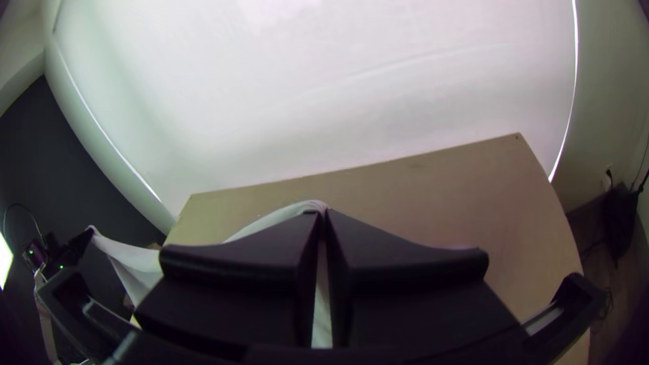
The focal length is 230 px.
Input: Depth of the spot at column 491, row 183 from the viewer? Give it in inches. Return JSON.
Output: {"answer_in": 15.5}
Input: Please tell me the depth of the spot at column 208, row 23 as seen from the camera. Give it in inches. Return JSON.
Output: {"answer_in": 17.4}
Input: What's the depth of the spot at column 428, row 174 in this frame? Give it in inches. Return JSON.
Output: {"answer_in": 19.4}
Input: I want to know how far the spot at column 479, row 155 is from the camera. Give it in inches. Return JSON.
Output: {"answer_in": 18.1}
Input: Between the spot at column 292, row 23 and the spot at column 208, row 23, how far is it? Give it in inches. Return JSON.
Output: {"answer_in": 8.4}
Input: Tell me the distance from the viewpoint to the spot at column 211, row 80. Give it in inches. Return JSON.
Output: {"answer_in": 21.5}
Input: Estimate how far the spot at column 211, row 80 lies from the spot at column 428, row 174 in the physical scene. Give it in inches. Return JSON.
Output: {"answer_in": 23.3}
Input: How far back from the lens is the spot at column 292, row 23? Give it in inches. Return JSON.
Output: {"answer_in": 17.0}
